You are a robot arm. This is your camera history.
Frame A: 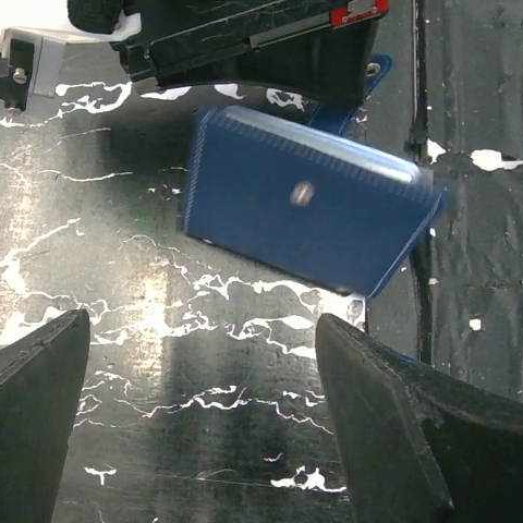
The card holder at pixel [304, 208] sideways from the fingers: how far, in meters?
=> 0.045 meters to the right.
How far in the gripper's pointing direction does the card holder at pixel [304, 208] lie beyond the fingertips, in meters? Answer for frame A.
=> ~0.071 meters.
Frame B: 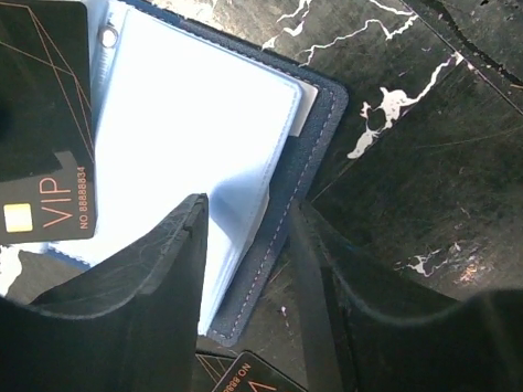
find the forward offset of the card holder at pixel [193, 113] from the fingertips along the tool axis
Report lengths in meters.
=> ~0.025 meters.
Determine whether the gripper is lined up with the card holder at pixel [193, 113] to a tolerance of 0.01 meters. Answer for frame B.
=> No.
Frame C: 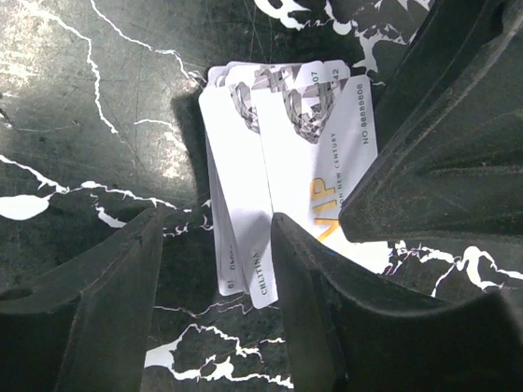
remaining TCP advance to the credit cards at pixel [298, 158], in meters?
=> ~0.021 meters.
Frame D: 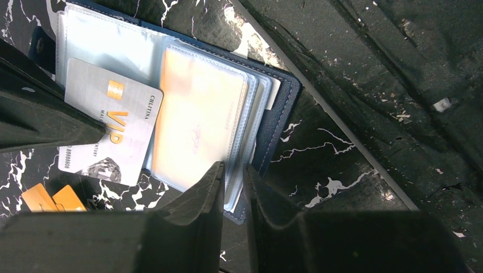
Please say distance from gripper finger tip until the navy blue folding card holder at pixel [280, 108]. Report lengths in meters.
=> ~0.046 meters.
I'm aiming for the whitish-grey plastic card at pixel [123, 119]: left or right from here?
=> Left.
